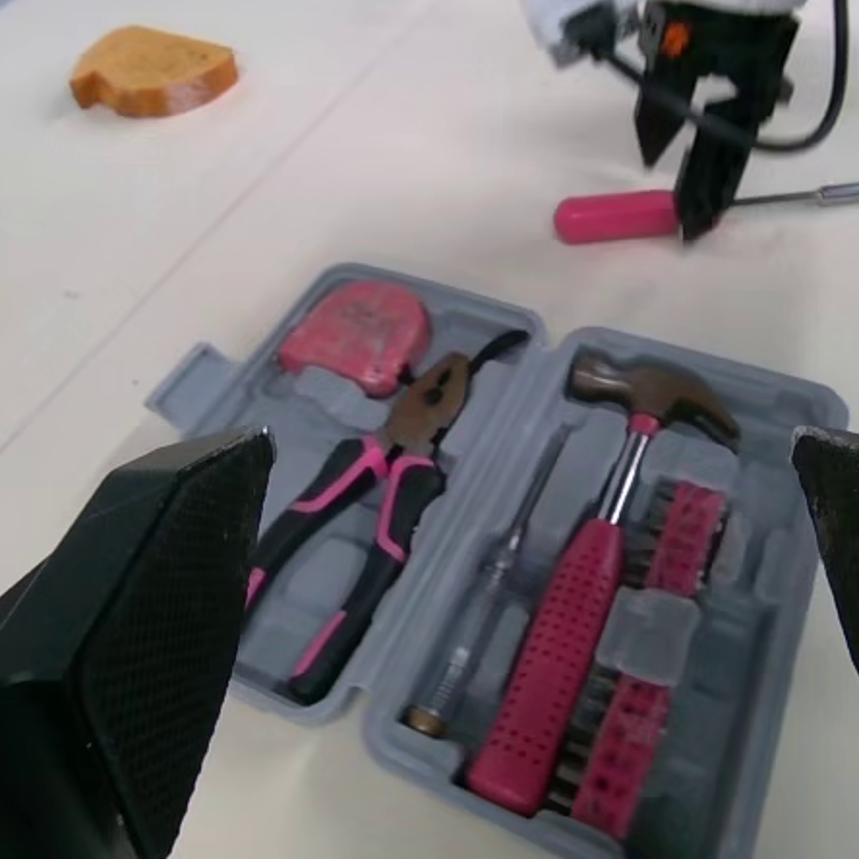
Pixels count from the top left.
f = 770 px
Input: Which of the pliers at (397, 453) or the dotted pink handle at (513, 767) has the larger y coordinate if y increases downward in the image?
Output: The dotted pink handle
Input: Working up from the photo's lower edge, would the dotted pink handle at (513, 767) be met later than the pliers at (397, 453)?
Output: No
